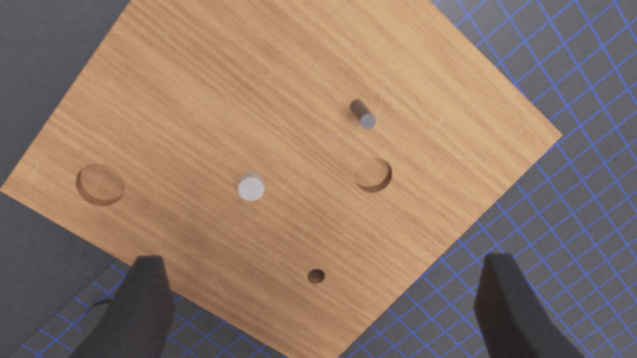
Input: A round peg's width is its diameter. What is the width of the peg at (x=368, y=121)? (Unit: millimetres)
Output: 6
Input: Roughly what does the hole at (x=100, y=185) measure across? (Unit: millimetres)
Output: 21
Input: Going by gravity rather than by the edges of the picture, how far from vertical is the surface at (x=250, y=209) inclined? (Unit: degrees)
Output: 90
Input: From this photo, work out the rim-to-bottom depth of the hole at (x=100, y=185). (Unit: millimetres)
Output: 7
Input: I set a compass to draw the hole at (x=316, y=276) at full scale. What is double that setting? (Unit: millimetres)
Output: 9
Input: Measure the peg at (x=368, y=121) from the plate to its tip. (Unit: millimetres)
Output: 25
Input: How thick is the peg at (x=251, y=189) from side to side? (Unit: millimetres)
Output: 11
